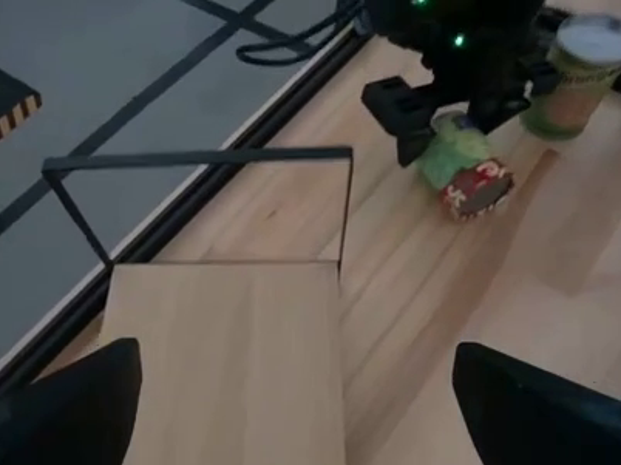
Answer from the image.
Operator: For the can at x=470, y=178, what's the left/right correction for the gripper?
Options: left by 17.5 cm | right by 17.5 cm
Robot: right by 17.5 cm
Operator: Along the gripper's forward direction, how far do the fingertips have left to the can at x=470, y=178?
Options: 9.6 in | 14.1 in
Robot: 14.1 in
